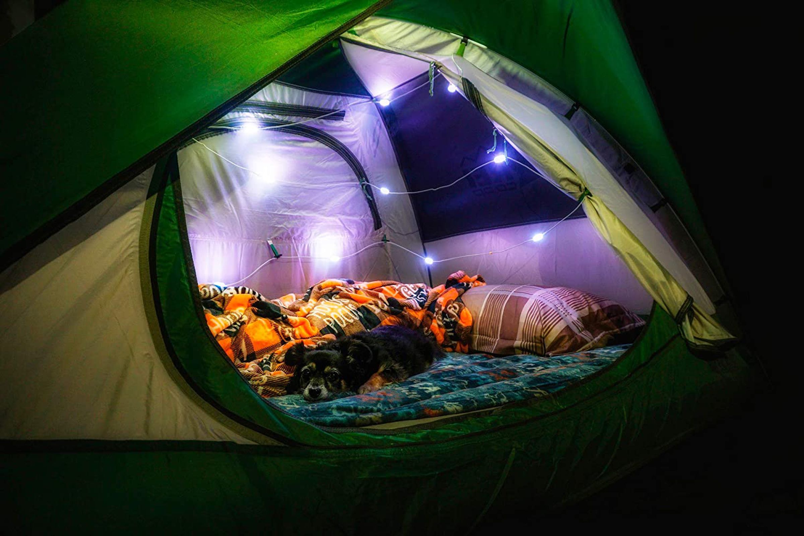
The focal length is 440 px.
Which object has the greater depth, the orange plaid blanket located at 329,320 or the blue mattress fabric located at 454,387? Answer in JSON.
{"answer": "orange plaid blanket"}
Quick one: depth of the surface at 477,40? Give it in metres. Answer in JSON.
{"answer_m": 1.31}
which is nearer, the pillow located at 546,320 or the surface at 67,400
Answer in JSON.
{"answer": "surface at 67,400"}
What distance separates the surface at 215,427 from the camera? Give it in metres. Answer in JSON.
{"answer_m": 0.76}
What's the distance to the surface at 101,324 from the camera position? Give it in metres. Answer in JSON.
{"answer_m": 0.71}
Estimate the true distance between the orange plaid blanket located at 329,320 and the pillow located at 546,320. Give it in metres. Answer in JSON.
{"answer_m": 0.78}
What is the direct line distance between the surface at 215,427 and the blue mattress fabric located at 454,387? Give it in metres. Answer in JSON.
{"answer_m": 0.64}
